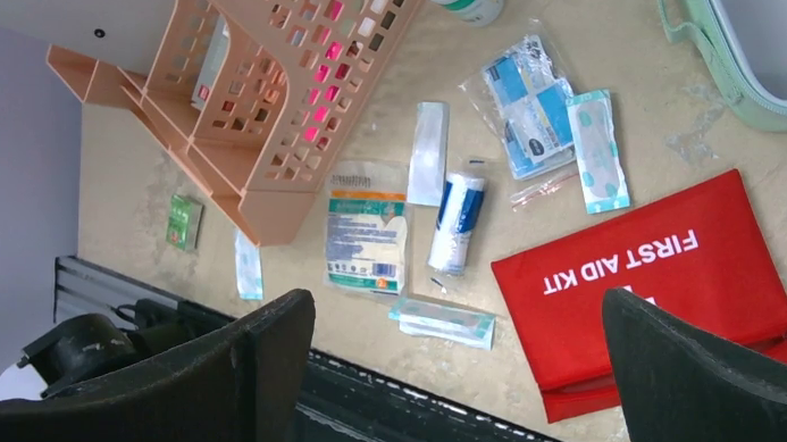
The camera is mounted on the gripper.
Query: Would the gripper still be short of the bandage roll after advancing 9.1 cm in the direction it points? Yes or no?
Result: Yes
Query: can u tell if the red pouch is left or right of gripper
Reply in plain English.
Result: For the red pouch, it's right.
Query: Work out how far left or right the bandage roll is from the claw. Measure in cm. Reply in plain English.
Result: 0.1 cm to the right, more or less.
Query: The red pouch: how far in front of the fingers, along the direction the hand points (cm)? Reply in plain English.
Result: 12.6 cm in the pointing direction.
